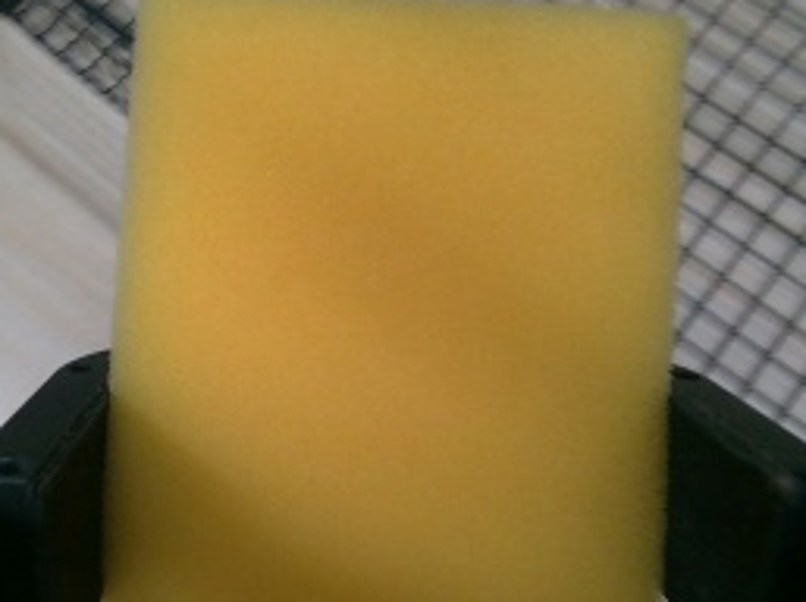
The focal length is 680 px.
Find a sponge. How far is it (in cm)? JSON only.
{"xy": [393, 352], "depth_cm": 8.1}
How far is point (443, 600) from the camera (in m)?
0.08
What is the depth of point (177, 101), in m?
0.08
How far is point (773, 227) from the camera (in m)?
0.22
